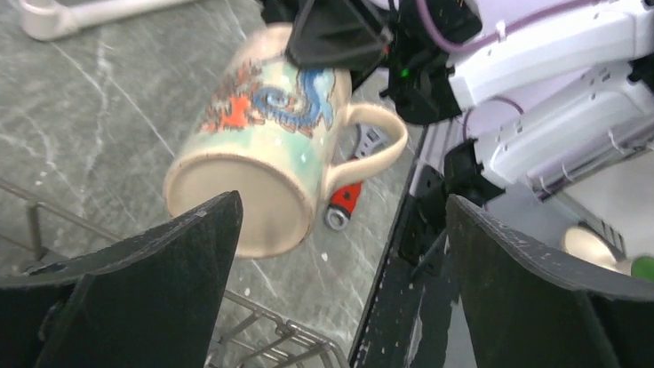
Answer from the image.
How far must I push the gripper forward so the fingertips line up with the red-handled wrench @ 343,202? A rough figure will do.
It's 20 cm.
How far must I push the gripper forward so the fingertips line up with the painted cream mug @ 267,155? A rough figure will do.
It's 3 cm.
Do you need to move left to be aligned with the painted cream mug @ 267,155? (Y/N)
Y
